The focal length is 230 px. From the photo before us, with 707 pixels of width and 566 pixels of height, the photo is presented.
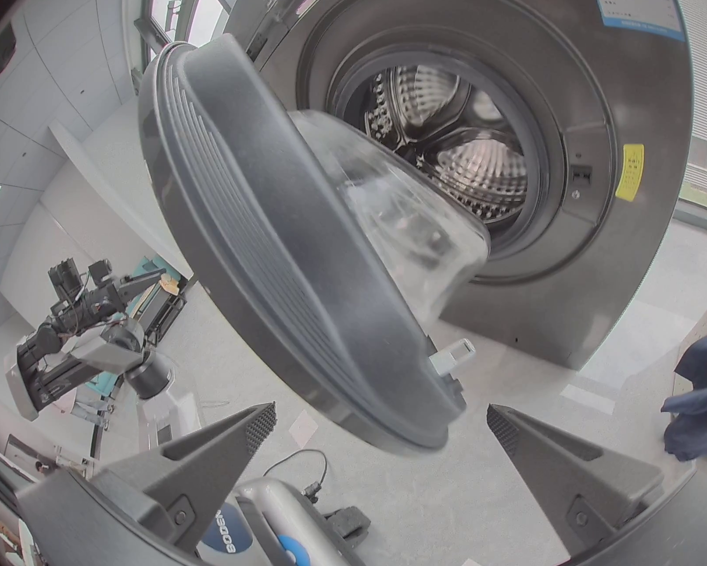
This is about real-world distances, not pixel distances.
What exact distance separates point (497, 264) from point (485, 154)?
32.3 centimetres

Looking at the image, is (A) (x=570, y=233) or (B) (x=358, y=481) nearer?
(A) (x=570, y=233)

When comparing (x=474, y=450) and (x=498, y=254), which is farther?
(x=474, y=450)

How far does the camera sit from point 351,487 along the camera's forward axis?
18.17 inches

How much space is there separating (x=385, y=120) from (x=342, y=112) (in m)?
0.306

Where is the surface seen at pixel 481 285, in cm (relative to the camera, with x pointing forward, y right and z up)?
(38.2, 23.5, -0.3)

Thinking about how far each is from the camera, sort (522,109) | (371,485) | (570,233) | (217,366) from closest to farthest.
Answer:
(522,109), (570,233), (371,485), (217,366)

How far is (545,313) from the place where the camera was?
0.306 metres

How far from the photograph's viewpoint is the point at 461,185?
0.512 m

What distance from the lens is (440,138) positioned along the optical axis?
1.634 ft

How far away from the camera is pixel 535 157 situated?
0.545 ft

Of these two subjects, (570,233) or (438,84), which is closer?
(570,233)

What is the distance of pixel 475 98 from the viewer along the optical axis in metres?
0.353

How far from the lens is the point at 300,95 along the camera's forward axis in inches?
11.65

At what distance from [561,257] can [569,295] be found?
0.234 feet

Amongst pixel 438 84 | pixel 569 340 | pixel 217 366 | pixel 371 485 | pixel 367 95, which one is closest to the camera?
pixel 367 95

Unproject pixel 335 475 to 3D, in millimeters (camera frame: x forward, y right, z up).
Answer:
(501, -60, -518)

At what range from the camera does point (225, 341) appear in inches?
50.03

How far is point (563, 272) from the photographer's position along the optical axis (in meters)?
0.228

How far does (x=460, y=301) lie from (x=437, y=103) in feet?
1.529

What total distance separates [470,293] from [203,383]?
4.710ft

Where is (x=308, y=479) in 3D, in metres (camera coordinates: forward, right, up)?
(0.528, -0.144, -0.564)

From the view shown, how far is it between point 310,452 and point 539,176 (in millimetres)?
809
